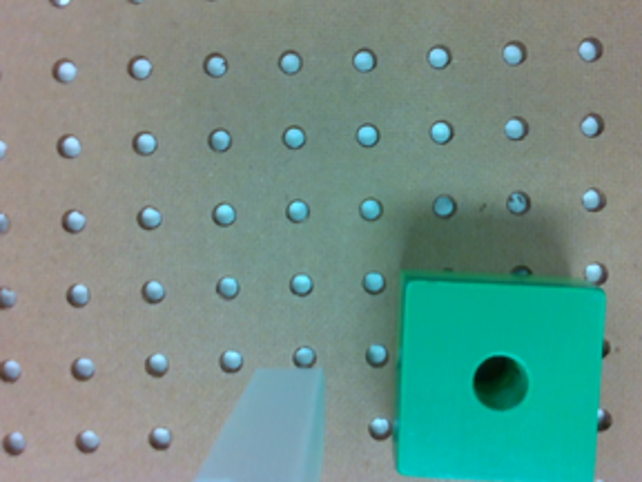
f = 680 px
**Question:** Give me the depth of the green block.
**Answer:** 229 millimetres.

